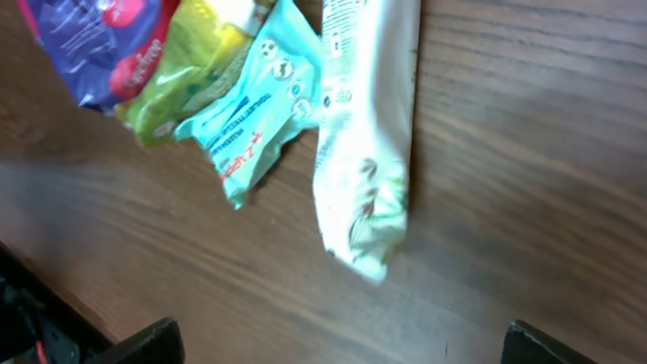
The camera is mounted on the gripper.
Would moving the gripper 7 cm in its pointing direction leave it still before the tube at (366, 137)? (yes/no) yes
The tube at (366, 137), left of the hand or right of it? Right, I think.
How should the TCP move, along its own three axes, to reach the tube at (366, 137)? You'd move 1.3 cm right, 2.3 cm up and 11.6 cm forward.
